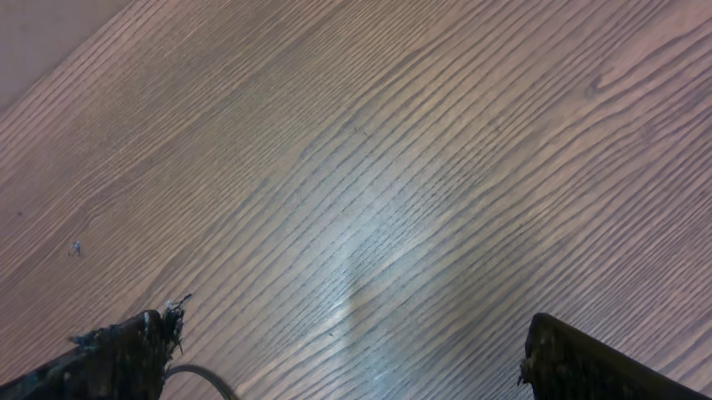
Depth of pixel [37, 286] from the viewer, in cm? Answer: 32.6 cm
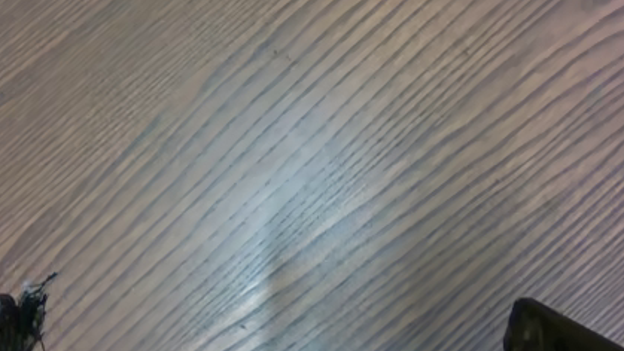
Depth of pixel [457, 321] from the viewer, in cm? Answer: 26.9 cm
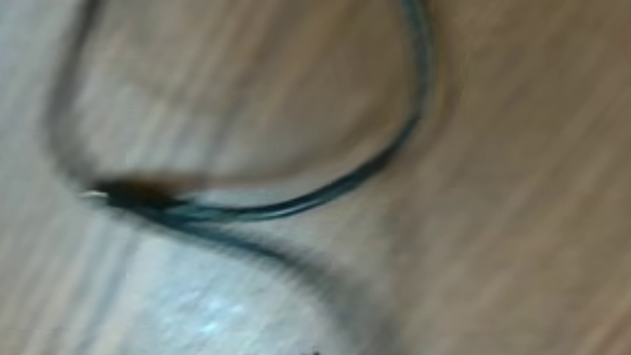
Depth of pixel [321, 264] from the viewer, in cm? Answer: 22.8 cm
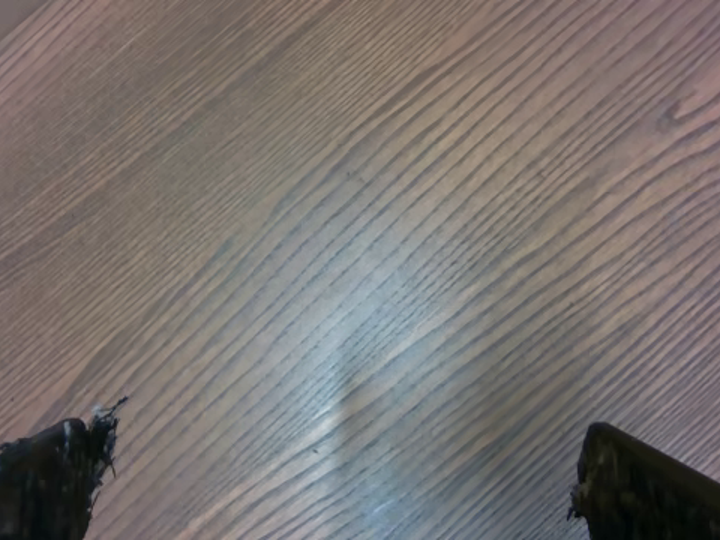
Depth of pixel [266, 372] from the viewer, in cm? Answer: 28.6 cm
